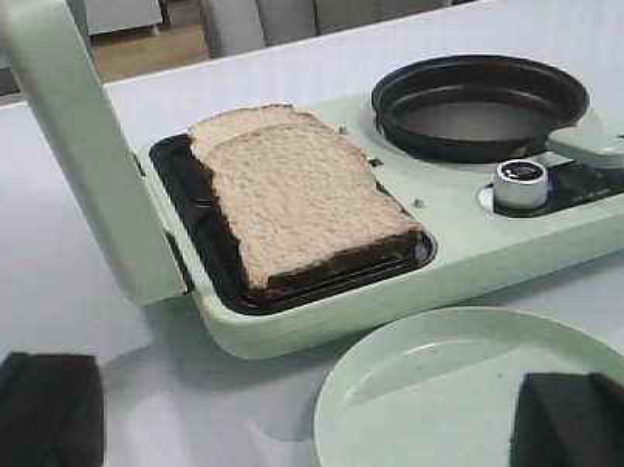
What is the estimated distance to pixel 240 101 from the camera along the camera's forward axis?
2.646 ft

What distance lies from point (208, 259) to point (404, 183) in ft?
0.49

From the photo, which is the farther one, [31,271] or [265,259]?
[31,271]

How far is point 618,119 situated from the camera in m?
0.59

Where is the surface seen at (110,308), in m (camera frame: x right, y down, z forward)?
(-0.140, 0.052, 0.527)

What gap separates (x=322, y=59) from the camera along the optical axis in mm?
898

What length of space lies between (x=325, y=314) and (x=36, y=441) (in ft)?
1.14

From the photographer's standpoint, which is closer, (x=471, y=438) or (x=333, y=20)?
(x=471, y=438)

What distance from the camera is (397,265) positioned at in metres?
0.45

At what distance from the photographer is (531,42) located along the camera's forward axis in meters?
0.90

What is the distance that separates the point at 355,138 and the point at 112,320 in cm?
22.8

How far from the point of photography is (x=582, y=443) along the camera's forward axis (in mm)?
90

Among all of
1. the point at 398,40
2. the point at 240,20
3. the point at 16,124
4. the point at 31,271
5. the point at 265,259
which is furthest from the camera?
the point at 240,20

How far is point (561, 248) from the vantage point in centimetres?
47.7

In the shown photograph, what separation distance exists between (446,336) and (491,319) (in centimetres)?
2.9

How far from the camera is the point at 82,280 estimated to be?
1.833ft

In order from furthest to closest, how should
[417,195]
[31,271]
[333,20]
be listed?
1. [333,20]
2. [31,271]
3. [417,195]

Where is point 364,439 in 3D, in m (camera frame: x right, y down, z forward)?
(0.028, 0.111, 0.407)

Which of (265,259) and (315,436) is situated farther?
(265,259)

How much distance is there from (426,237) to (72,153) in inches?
9.00

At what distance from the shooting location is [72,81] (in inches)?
12.28

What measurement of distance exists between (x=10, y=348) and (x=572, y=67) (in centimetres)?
63.3

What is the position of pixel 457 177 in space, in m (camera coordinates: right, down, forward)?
(0.101, -0.039, 0.528)
